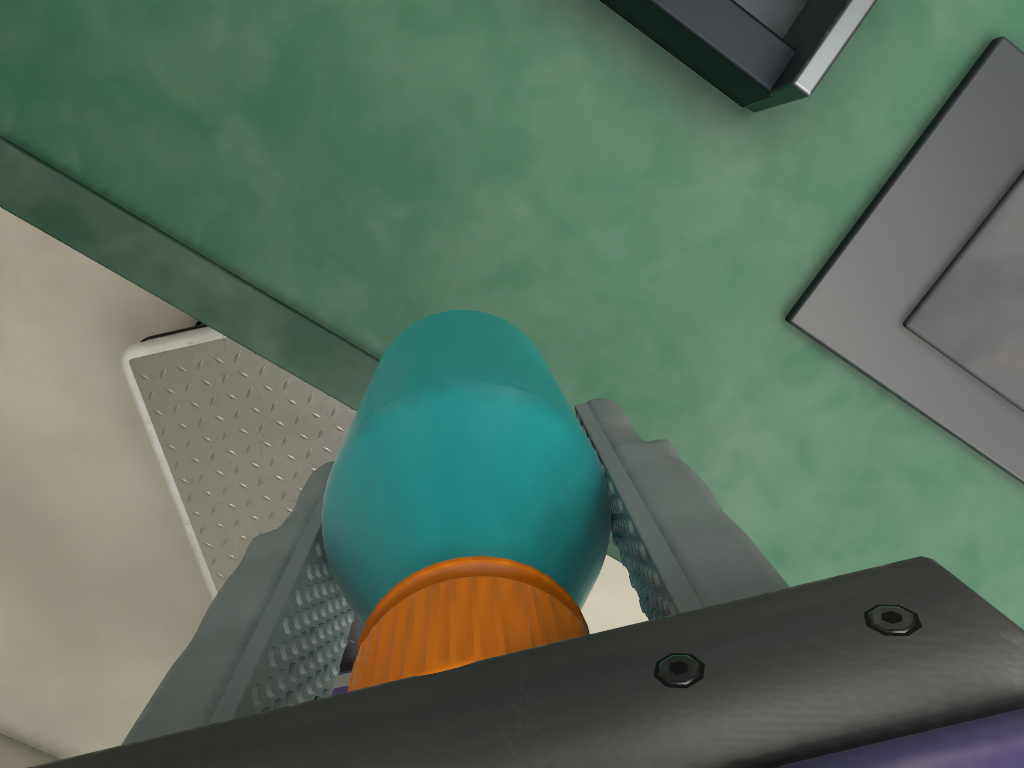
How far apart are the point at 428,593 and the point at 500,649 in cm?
1.6

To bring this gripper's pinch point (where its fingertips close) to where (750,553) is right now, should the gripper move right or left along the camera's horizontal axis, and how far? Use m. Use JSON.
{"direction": "right", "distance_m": 0.045}

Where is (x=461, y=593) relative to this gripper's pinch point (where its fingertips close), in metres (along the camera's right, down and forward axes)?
(0.004, 0.003, -0.098)

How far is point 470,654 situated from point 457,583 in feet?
0.047

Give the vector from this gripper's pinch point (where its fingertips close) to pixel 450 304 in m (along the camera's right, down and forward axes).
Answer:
(-0.021, -0.064, 0.162)

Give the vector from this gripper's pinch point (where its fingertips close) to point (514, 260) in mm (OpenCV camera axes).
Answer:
(12, -86, 157)

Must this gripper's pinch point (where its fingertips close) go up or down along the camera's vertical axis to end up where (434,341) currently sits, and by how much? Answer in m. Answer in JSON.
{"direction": "up", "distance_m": 0.035}

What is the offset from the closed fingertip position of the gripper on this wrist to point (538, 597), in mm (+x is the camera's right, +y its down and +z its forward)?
(14, 4, -95)

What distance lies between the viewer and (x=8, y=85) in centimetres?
31.1

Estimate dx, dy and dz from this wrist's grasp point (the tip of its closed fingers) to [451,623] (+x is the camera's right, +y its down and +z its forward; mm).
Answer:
(3, 4, -105)

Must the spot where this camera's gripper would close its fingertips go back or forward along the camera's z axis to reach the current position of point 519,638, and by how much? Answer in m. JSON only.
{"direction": "back", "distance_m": 0.107}

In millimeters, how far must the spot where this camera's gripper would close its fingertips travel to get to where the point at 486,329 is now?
40

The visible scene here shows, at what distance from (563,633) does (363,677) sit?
0.024m

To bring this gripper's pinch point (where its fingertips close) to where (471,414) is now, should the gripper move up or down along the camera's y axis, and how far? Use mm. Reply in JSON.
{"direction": "up", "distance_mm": 18}

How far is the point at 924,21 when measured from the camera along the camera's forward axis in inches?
12.55

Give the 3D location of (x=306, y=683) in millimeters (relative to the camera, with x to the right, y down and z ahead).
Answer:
(-35, 51, 117)

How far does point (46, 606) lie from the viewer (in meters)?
1.293

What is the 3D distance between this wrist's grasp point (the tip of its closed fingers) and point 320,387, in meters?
0.189

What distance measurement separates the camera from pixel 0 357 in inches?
45.74

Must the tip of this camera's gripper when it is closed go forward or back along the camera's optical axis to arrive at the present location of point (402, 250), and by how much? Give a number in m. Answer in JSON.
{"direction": "forward", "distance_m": 0.154}
